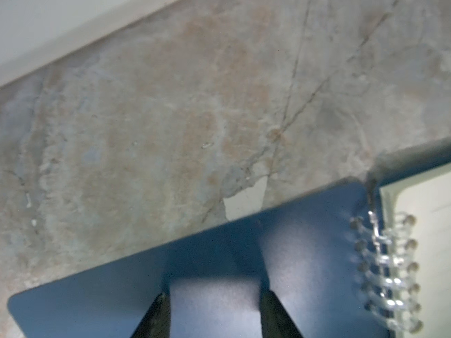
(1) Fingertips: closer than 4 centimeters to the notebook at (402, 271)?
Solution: no
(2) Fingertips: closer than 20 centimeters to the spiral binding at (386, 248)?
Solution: yes
